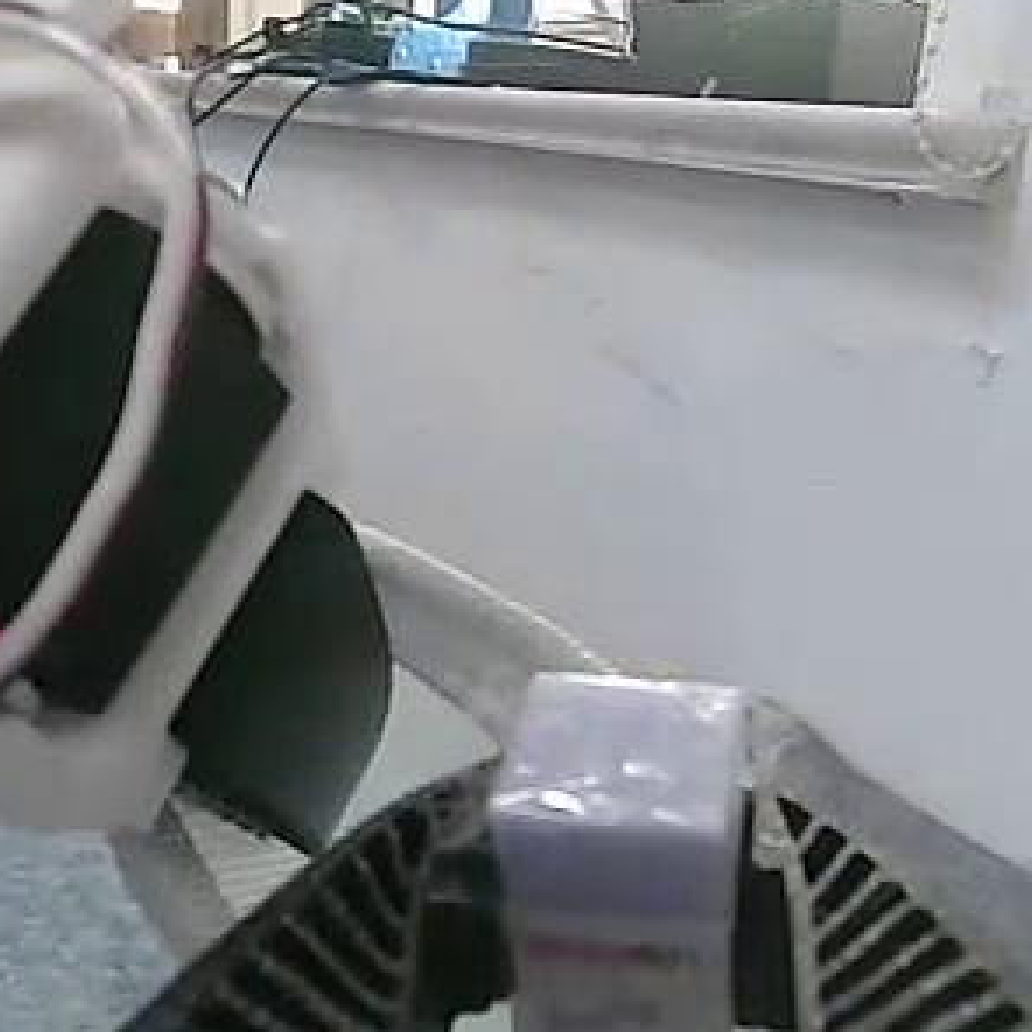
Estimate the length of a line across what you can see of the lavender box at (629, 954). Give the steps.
Real size ~ 1.8 cm
Edge pixels: (507, 947), (734, 960)
Size in the image = sqrt((734 - 507)**2 + (960 - 947)**2) = 227 px
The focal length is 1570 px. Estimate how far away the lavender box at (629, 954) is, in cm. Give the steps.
Distance from the camera = focal length * real size / size in the image = 1570 * 1.8 / 227 = 12.4 cm
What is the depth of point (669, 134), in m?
0.755
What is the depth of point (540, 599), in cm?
89.1
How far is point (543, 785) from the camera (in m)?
0.118
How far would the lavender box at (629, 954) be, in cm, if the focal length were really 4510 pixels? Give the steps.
Distance from the camera = focal length * real size / size in the image = 4510 * 1.8 / 227 = 35.8 cm
